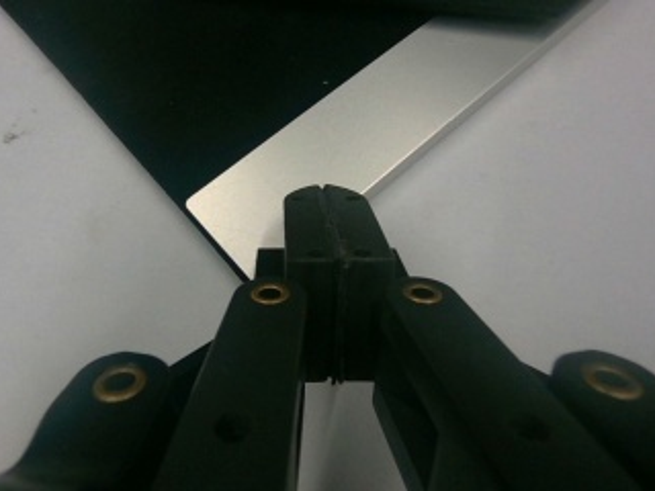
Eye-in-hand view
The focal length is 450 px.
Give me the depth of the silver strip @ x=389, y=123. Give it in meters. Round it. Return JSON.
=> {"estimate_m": 0.13}
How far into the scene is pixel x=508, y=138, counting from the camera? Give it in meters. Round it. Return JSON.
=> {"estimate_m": 0.13}
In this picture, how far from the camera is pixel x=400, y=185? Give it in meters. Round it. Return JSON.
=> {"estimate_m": 0.12}
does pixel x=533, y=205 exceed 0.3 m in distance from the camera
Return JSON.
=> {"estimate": false}
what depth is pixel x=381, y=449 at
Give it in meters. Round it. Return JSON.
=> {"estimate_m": 0.09}
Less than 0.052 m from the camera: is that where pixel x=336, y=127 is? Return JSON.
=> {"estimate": false}
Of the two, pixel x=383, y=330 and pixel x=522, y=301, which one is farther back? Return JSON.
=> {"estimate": "pixel x=522, y=301"}
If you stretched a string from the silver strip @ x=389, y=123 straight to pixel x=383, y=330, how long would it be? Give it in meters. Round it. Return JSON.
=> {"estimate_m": 0.07}
